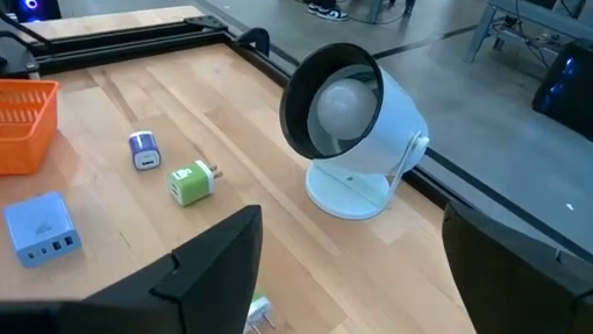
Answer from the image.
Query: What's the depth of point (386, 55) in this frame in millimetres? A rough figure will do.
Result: 2872
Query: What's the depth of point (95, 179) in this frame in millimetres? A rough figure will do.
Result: 429
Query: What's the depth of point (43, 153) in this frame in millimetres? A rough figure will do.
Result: 437
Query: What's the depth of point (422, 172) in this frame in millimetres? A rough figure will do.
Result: 482
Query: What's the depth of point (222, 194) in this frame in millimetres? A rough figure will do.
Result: 434
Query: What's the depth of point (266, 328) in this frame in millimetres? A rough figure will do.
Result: 326
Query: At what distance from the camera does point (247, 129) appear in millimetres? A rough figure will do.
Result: 529
